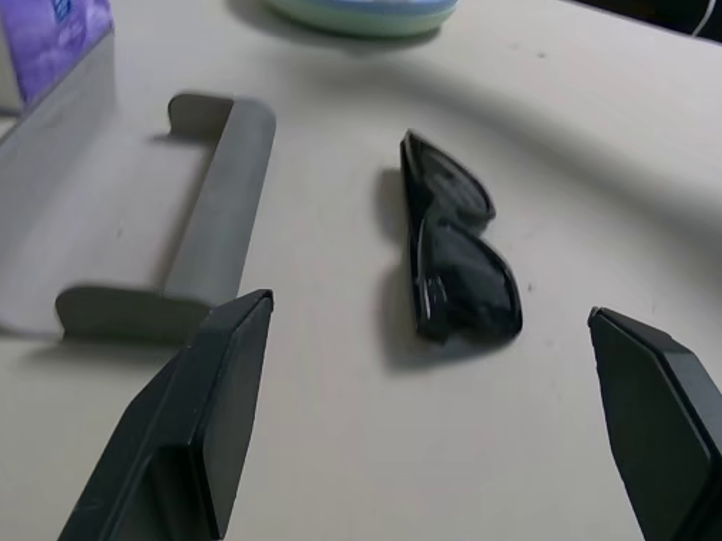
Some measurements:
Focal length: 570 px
Input: How far into the scene is the surface at (341,358), counting from the camera in inches?
Output: The camera is 8.8 inches from the surface at (341,358).
Input: How do the surface at (232,422) and the surface at (165,194) compare, which is closer to the camera?
Output: That's the surface at (232,422).
Input: Would you say the surface at (341,56) is behind the surface at (12,295), depth-wise, from the camera's view? Return a boolean.
Output: true
